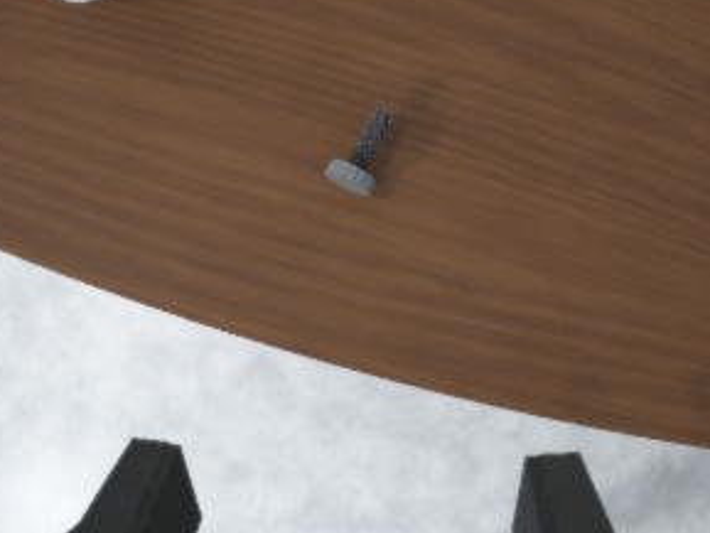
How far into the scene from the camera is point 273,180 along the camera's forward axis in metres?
0.359

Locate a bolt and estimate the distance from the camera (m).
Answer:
(352,170), 0.334 m

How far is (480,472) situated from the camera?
1.062 m

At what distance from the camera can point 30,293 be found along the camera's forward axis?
40.95 inches

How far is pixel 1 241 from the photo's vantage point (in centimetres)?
34.5

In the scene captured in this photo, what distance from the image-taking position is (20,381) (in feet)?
3.360

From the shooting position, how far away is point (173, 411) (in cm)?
103.9

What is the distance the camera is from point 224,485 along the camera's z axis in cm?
103.3

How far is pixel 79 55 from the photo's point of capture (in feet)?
1.176
